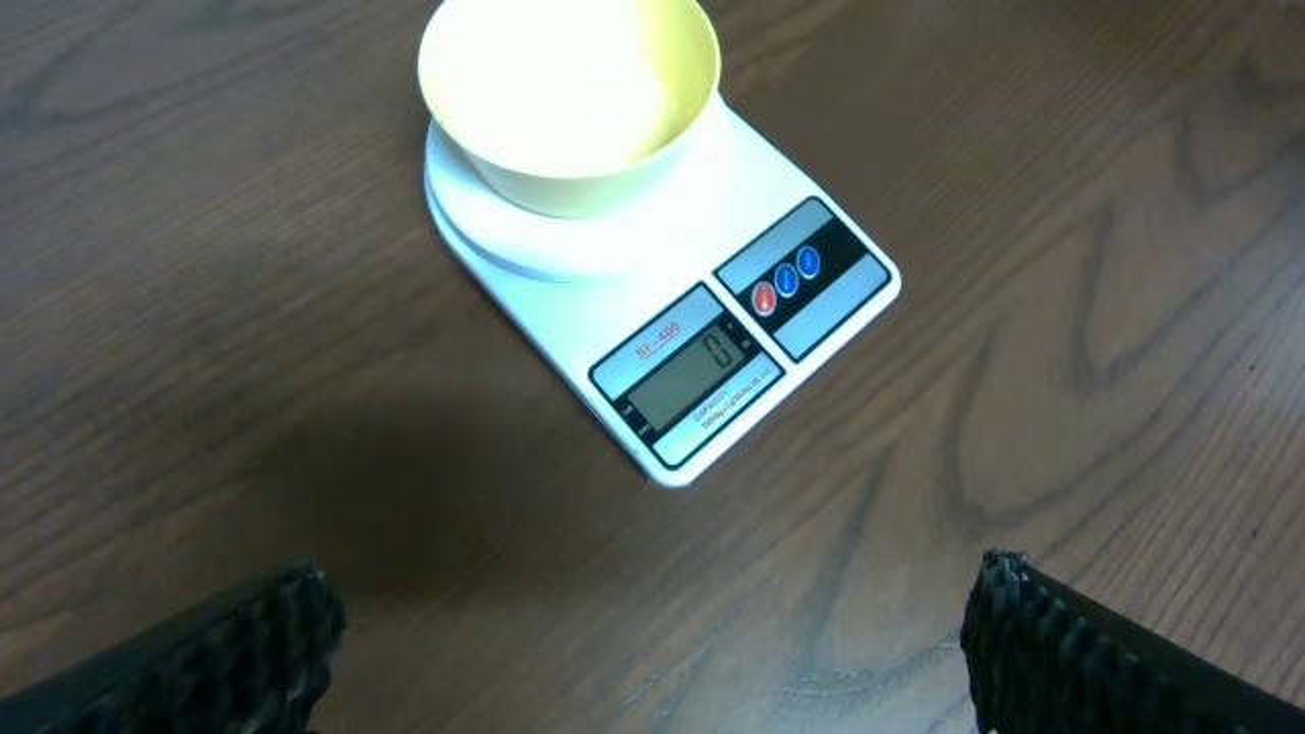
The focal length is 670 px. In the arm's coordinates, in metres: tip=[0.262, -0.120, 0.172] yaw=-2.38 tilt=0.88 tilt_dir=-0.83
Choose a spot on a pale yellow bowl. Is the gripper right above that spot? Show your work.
Pale yellow bowl: pixel (567, 82)
Where the gripper would land: (643, 643)
Error right in the picture ≈ -0.038 m
Error up in the picture ≈ 0.233 m
Picture right, in the arm's axes = (cos(yaw), sin(yaw)) = (cos(-2.38), sin(-2.38)) = (-0.724, -0.690)
Picture up, in the arm's axes = (-sin(yaw), cos(yaw)) = (0.690, -0.724)
Move = error right × picture right + error up × picture up = -0.038 × (-0.724, -0.690) + 0.233 × (0.690, -0.724) = (0.188, -0.142) m
Goal = tip + move = (0.262, -0.120) + (0.188, -0.142) = (0.450, -0.262) m
Length of the move = √(0.188² + (-0.142)²) = 0.236 m
Lined up (within 0.02 m)? 0.236 ≥ 0.02, so no
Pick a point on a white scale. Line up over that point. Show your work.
White scale: pixel (686, 298)
Where the gripper would land: (643, 643)
Error right in the picture ≈ 0.016 m
Error up in the picture ≈ 0.139 m
Picture right, in the arm's axes = (cos(yaw), sin(yaw)) = (cos(-2.38), sin(-2.38)) = (-0.724, -0.690)
Picture up, in the arm's axes = (-sin(yaw), cos(yaw)) = (0.690, -0.724)
Move = error right × picture right + error up × picture up = 0.016 × (-0.724, -0.690) + 0.139 × (0.690, -0.724) = (0.084, -0.112) m
Goal = tip + move = (0.262, -0.120) + (0.084, -0.112) = (0.346, -0.232) m
Length of the move = √(0.084² + (-0.112)²) = 0.140 m
Already lined up (within 0.02 m)? 0.140 ≥ 0.02, so no
